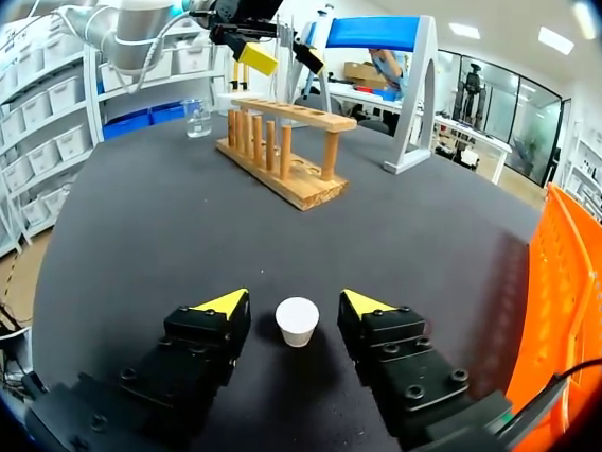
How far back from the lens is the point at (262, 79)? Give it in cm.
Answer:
About 220.5 cm
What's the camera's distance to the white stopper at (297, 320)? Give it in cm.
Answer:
About 10.2 cm
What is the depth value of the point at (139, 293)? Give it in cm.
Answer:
About 12.8 cm
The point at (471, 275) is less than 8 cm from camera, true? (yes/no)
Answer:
No
